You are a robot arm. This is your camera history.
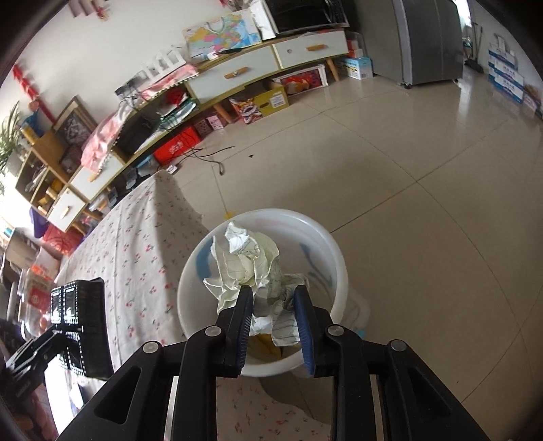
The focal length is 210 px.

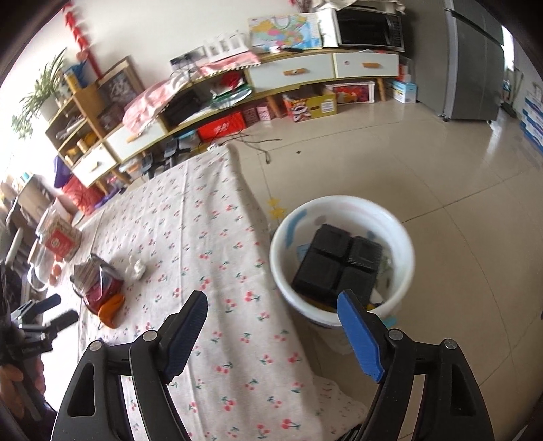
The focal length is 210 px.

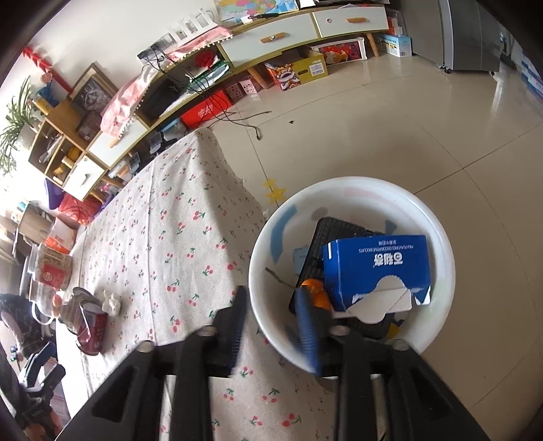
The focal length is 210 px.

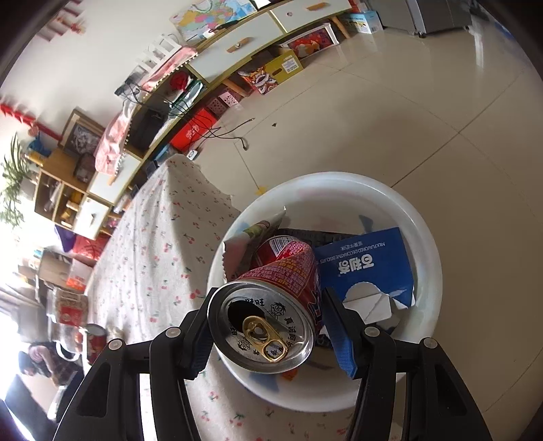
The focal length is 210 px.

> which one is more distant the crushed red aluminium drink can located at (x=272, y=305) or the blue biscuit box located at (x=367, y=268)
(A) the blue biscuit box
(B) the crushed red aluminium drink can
(A) the blue biscuit box
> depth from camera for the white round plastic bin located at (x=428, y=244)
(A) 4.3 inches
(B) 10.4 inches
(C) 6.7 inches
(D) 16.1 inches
(A) 4.3 inches
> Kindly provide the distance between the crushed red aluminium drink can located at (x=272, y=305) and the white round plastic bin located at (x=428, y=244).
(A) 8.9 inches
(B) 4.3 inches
(B) 4.3 inches
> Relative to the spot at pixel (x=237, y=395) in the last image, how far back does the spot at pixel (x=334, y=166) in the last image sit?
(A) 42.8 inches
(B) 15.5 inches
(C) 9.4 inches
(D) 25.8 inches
(B) 15.5 inches
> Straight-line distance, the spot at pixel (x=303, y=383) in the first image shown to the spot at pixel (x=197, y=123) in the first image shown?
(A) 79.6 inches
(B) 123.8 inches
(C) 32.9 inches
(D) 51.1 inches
(D) 51.1 inches
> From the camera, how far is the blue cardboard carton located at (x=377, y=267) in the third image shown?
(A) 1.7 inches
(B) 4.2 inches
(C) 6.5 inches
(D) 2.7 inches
(C) 6.5 inches
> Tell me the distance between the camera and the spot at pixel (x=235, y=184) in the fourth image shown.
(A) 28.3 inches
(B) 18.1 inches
(A) 28.3 inches
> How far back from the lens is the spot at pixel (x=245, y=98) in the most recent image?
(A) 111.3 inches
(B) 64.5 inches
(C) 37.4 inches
(C) 37.4 inches
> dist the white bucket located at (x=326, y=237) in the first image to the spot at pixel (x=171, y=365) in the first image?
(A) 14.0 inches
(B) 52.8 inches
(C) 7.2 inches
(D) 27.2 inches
(C) 7.2 inches
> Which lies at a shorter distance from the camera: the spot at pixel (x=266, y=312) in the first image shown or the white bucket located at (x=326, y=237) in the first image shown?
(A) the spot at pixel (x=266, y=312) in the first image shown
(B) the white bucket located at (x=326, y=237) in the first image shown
(A) the spot at pixel (x=266, y=312) in the first image shown
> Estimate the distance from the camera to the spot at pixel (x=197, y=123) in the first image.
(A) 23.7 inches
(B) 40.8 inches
(B) 40.8 inches
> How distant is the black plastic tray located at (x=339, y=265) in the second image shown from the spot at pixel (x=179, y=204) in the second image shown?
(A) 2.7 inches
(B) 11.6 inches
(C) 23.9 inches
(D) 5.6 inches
(B) 11.6 inches
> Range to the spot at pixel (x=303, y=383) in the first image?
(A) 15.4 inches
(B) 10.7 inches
(A) 15.4 inches
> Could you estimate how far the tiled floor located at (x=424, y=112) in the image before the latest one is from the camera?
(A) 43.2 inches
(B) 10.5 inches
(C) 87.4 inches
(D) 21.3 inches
(D) 21.3 inches
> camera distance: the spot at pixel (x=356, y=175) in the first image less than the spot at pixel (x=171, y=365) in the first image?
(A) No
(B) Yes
(A) No
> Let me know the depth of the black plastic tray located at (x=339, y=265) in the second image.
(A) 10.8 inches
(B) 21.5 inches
(A) 10.8 inches
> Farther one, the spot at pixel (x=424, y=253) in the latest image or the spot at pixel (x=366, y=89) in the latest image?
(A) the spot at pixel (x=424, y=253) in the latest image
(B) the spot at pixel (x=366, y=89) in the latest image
(B) the spot at pixel (x=366, y=89) in the latest image
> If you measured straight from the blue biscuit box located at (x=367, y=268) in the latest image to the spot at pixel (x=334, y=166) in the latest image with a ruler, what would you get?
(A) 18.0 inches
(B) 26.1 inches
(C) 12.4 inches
(A) 18.0 inches
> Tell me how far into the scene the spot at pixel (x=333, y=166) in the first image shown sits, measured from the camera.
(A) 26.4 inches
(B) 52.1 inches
(A) 26.4 inches
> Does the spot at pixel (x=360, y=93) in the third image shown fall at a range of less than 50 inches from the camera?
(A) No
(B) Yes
(B) Yes
